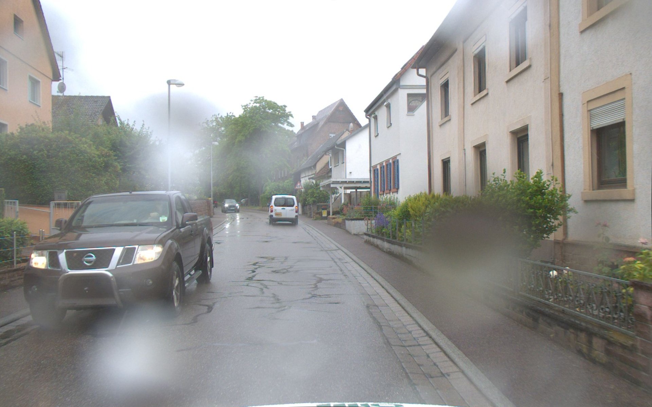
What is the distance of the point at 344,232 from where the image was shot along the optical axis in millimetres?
25611

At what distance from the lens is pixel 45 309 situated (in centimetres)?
639

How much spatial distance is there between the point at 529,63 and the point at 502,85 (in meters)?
1.73

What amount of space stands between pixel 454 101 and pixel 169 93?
40.0 ft

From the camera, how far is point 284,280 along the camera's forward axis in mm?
10834

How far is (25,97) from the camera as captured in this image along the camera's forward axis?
1070 inches

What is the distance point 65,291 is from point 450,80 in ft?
46.4

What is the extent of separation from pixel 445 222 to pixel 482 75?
5.28m

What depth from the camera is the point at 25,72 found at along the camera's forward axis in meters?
27.2

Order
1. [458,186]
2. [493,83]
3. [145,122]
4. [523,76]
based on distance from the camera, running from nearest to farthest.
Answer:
[523,76] < [493,83] < [458,186] < [145,122]

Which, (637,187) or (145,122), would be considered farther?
(145,122)

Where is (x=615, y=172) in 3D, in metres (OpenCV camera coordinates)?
(4.61, -0.43, 8.89)

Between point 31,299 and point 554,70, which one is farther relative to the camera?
point 554,70

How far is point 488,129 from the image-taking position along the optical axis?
14026 mm

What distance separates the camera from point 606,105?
843 centimetres

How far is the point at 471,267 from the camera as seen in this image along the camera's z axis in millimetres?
8831

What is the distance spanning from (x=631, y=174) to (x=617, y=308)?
11.7 ft

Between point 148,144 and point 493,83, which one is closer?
point 493,83

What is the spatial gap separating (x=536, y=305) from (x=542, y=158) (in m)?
5.14

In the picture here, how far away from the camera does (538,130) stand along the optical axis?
35.8 feet

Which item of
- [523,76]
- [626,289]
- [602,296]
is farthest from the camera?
[523,76]

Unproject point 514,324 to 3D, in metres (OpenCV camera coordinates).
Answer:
(2.18, 1.42, 6.54)

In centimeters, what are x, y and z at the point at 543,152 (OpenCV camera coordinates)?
(414, -88, 1070)
